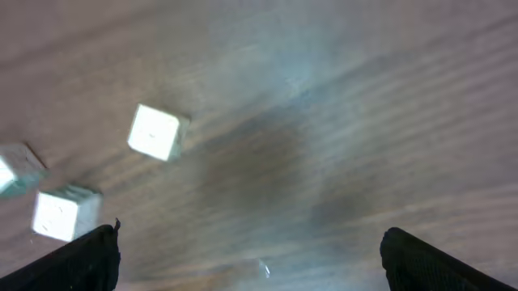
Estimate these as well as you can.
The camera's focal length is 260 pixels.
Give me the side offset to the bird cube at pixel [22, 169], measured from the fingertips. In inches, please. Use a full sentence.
The lateral shift required before the jaws line up with the bird cube at pixel [22, 169] is 7.3 in to the left.
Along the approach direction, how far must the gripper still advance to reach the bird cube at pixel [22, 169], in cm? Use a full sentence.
Measured along the approach axis, the fingertips are short of the bird cube at pixel [22, 169] by 10.4 cm.
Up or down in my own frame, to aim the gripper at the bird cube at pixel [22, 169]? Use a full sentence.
To aim directly at the bird cube at pixel [22, 169], the end effector must shift, in its own frame, down.
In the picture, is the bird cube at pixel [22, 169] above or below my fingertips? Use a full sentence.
The bird cube at pixel [22, 169] appears above the fingertips in the picture.
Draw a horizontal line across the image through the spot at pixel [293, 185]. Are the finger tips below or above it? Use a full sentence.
The finger tips appear below the spot at pixel [293, 185] in the image.
